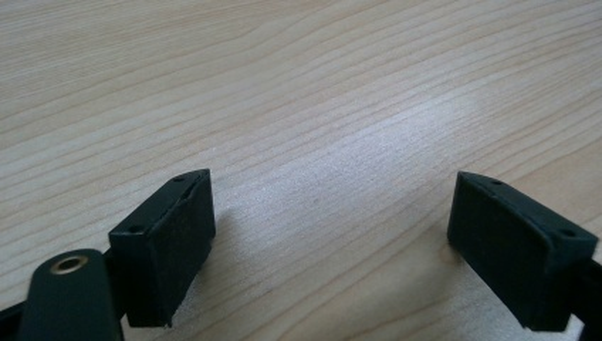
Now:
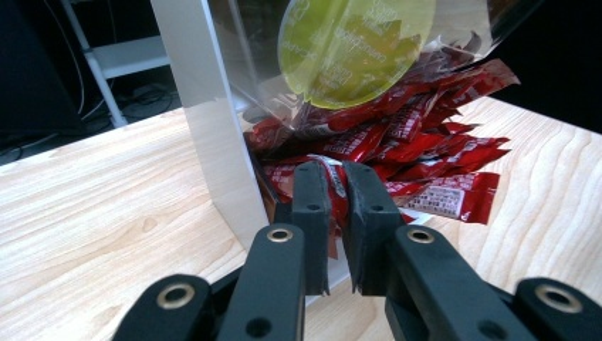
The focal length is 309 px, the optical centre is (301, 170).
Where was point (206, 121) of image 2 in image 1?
out of view
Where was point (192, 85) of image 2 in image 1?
out of view
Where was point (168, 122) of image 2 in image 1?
out of view
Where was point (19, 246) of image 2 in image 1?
out of view
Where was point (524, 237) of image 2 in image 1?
out of view
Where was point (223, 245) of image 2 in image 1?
out of view
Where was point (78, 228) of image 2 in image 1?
out of view
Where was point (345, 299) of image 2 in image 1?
out of view
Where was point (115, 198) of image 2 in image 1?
out of view
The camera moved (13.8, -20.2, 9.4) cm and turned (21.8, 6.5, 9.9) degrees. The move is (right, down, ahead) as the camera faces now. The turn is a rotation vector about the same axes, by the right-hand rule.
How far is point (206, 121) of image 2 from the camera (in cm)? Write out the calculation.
Match in image 1: out of view, so can't triangulate
Estimated depth ≈ 17.1 cm
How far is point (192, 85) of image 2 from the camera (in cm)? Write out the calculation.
Match in image 1: out of view, so can't triangulate
Estimated depth ≈ 16.8 cm
